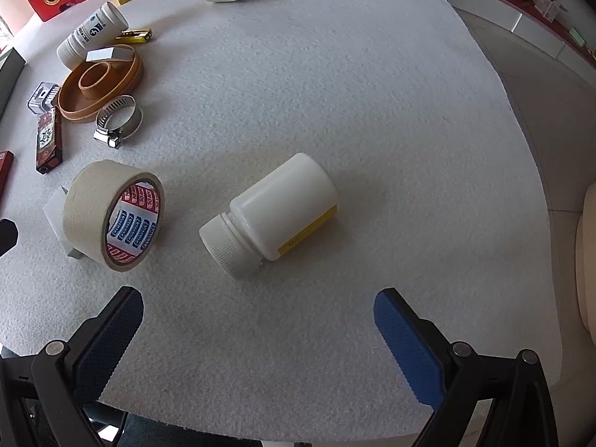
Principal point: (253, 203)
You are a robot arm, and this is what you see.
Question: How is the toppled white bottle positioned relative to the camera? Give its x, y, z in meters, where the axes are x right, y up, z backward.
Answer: (0.006, -0.003, -0.119)

